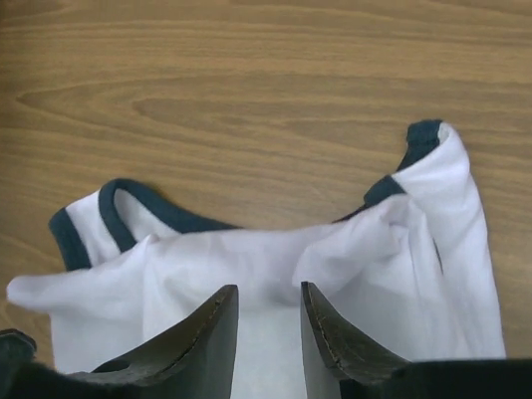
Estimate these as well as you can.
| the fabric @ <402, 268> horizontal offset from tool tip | Right by 2.3 in |
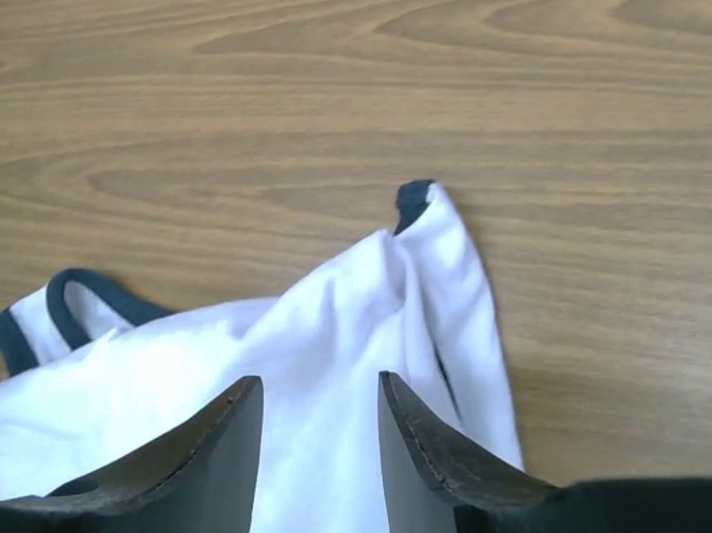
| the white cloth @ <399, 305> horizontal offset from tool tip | Right by 1.1 in |
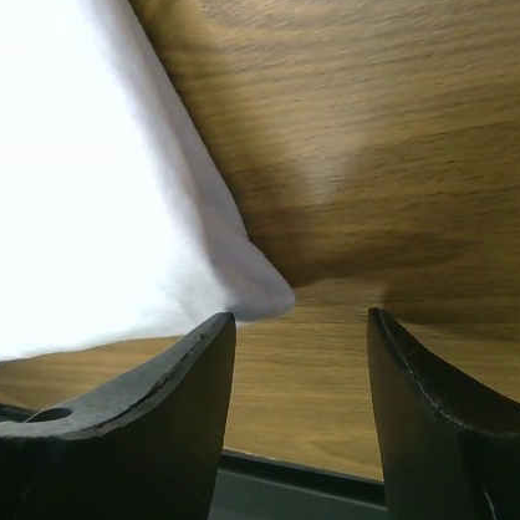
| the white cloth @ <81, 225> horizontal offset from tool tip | Left by 2.8 in |
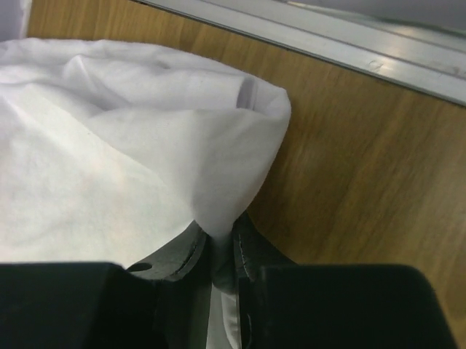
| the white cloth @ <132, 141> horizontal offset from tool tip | Left by 2.0 in |
